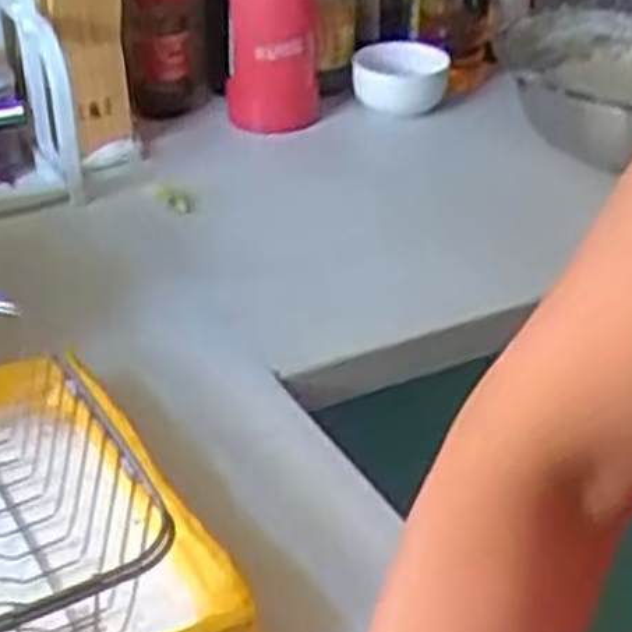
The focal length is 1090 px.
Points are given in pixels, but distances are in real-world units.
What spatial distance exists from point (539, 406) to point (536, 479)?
0.022 metres

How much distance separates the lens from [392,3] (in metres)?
1.340

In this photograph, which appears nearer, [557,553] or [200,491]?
[557,553]

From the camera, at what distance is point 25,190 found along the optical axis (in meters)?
1.107

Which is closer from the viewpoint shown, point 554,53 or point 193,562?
point 193,562

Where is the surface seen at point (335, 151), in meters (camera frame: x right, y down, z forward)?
(0.020, -0.172, 1.174)

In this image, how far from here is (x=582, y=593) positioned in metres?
0.346

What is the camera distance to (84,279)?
95.8 cm

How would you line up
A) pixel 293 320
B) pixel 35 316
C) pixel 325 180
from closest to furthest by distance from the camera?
pixel 35 316 < pixel 293 320 < pixel 325 180

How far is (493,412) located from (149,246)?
71.8 centimetres

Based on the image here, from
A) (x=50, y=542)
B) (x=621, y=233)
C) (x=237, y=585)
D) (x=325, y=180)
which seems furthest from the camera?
(x=325, y=180)

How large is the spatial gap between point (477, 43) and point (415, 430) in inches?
24.75

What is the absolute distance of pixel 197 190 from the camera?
43.11 inches

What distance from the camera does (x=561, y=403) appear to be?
0.322 meters

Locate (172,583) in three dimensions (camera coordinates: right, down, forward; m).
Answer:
(-0.080, 0.150, 0.594)

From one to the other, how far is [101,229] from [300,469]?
388 millimetres

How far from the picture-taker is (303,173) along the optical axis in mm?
1144

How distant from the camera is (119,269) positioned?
98.0 centimetres

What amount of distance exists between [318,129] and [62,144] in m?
0.288

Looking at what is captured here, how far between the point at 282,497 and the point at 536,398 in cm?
41.7

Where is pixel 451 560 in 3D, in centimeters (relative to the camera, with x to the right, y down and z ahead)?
(4.1, 7.4, 32.4)

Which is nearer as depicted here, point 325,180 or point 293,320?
point 293,320

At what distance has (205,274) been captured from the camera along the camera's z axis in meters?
1.014
